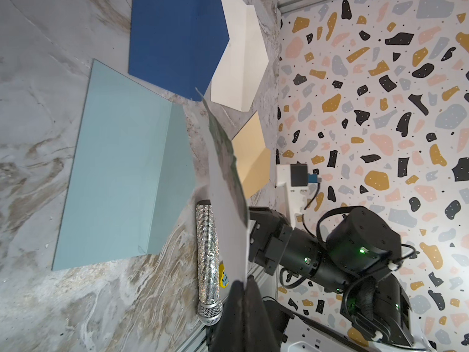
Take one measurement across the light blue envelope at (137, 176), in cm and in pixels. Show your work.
Actual size ~ 17.9 cm
Edge pixels: (73, 164), (193, 188)
Apparent size = sqrt((193 - 73)**2 + (188 - 164)**2) = 122 px
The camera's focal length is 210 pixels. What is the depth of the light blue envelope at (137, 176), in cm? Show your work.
Depth = focal length * actual size / apparent size = 210 * 17.9 / 122 = 30.8 cm
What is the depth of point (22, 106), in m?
0.191
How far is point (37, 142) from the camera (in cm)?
20.2
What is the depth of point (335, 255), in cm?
26.7
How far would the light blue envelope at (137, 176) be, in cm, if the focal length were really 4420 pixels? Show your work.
Depth = focal length * actual size / apparent size = 4420 * 17.9 / 122 = 648.5 cm
